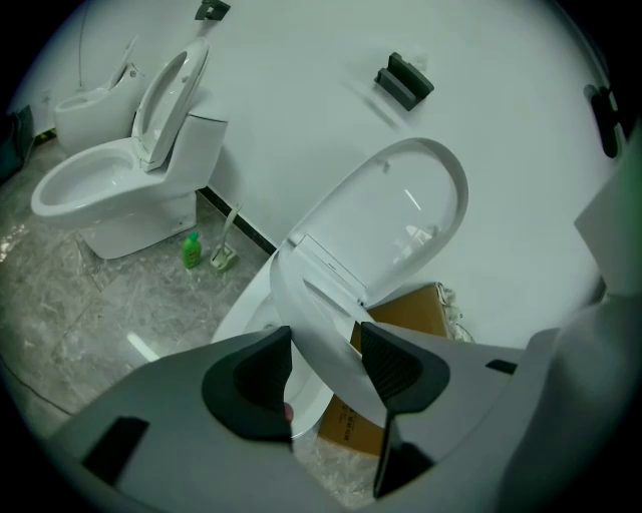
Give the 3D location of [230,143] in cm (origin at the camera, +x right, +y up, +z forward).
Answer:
(-46.6, 56.0, 59.5)

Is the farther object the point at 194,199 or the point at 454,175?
the point at 194,199

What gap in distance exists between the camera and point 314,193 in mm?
645

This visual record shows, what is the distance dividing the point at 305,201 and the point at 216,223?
0.592 metres

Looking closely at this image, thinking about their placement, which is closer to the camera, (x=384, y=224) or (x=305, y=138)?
(x=384, y=224)

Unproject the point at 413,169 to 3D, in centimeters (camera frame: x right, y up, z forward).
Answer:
(25.2, 23.5, 35.1)

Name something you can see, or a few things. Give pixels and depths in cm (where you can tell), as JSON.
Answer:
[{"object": "lid", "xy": [400, 214], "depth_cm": 41.7}, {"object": "seat", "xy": [322, 322]}]

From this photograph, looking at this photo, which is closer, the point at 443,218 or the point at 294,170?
the point at 443,218

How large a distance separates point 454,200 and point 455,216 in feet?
0.162

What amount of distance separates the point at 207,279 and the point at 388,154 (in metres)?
0.892

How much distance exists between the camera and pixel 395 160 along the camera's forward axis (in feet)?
1.147

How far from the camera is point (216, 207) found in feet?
2.824

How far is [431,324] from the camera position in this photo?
0.559 m

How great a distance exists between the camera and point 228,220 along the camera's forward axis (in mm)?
493

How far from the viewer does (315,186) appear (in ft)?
2.052

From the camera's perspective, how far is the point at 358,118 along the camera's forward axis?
426 mm

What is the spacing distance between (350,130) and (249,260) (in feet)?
2.692

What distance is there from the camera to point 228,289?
2.253ft
